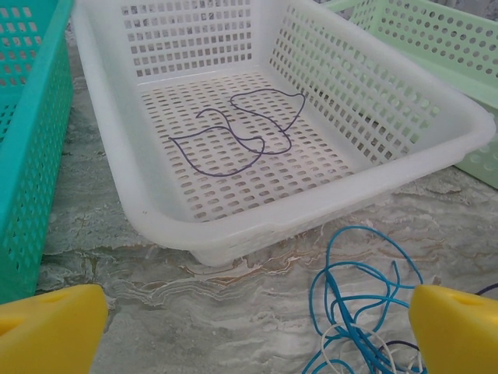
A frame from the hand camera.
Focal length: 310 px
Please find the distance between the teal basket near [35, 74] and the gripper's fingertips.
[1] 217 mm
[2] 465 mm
[1]

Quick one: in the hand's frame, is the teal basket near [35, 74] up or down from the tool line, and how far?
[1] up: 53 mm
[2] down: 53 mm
[1]

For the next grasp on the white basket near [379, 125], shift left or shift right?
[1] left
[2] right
[2]

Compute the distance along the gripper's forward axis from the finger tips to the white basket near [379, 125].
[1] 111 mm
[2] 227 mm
[2]

